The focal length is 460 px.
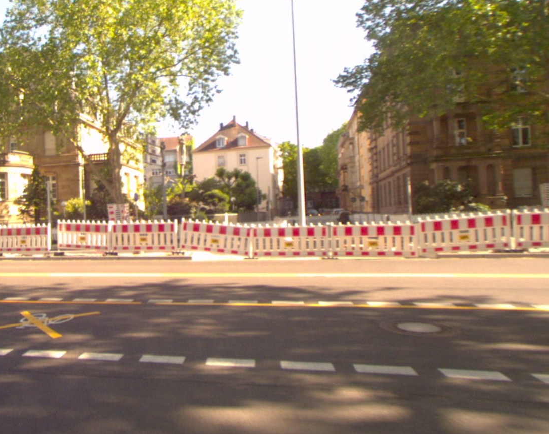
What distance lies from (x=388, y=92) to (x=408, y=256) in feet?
55.0

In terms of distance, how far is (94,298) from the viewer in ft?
27.2

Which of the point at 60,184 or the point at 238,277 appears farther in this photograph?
the point at 60,184

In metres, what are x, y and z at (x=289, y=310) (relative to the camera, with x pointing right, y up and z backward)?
(0.12, -1.50, -7.70)

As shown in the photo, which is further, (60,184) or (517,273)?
(60,184)

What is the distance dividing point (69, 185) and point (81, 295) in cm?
3201

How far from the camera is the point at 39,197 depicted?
1267 inches

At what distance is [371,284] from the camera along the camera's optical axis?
33.6 ft

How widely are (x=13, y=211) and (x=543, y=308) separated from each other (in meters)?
36.3

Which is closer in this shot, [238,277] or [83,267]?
[238,277]

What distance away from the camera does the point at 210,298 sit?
8.52 m

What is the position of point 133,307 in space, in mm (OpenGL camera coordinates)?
(-2488, -1600, -7664)

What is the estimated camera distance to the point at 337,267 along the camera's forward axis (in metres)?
13.2

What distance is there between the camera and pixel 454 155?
115 feet

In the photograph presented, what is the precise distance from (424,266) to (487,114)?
26417mm

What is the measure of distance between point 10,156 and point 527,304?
36683 mm

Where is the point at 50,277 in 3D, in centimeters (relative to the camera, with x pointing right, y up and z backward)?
(-589, -160, -1096)

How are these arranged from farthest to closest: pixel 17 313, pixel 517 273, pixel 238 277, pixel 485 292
pixel 517 273 > pixel 238 277 > pixel 485 292 > pixel 17 313

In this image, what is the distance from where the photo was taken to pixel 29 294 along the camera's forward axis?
28.5 ft

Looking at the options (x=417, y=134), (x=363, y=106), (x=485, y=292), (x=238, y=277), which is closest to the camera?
(x=485, y=292)

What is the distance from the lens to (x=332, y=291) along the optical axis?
952 centimetres

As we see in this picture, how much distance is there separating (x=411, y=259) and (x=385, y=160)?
3699 centimetres

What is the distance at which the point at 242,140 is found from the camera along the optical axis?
7167 centimetres
